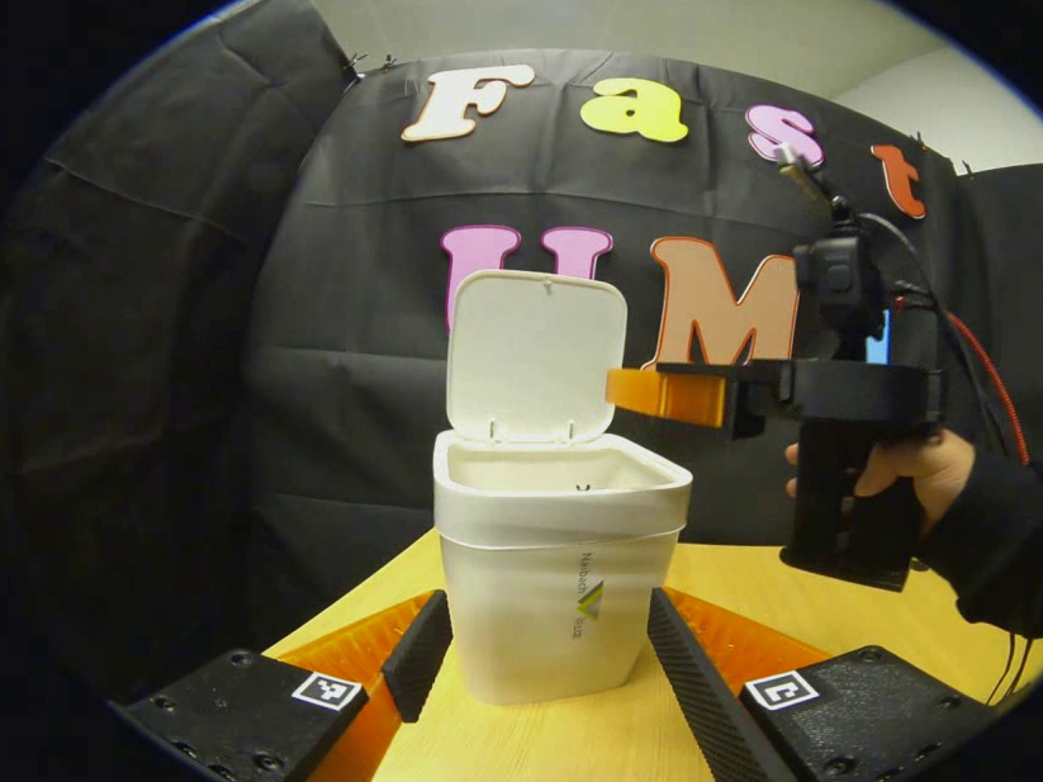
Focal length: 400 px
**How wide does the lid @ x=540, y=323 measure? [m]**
Close to 0.185 m.

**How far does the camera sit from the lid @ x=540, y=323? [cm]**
Roughly 40.3 cm from the viewpoint.

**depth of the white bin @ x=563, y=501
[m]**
It's 0.253 m away.

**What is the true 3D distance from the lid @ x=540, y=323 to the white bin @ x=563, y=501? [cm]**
Around 22.5 cm.

